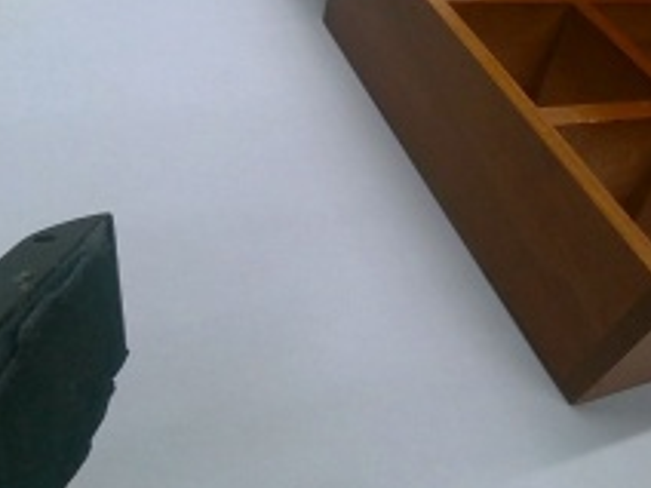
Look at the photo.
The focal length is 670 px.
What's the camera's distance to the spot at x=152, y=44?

Its depth is about 10.2 inches.

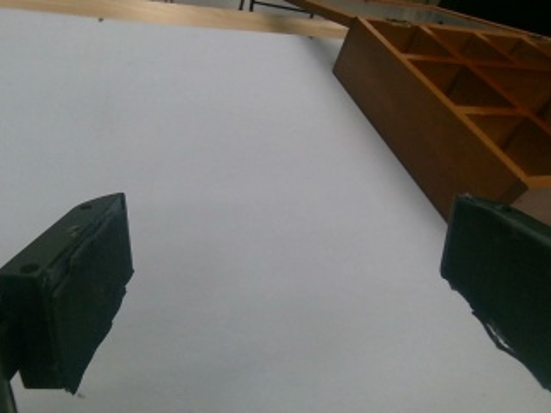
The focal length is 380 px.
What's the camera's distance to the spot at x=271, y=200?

Its depth is about 8.4 inches.

